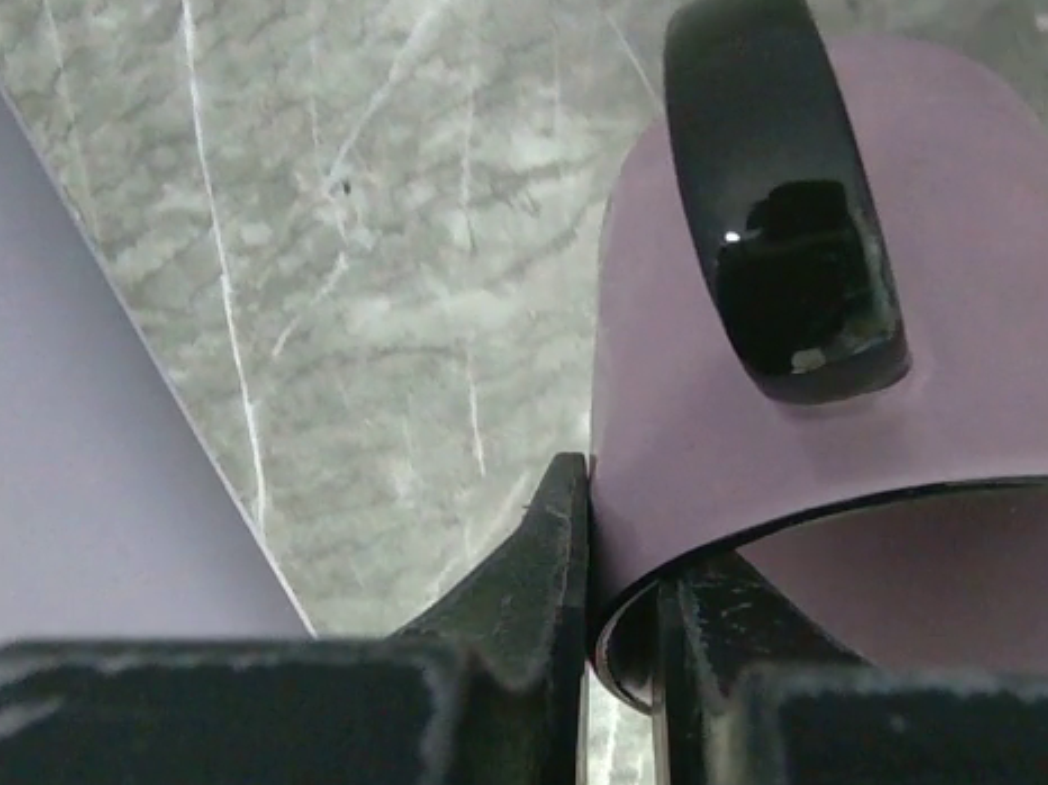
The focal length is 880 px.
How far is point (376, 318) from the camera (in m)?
0.248
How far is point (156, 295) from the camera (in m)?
0.262
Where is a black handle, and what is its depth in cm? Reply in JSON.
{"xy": [781, 214], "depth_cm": 8.2}
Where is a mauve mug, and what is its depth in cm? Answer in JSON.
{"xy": [887, 372], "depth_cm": 9.3}
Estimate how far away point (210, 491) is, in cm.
30.5
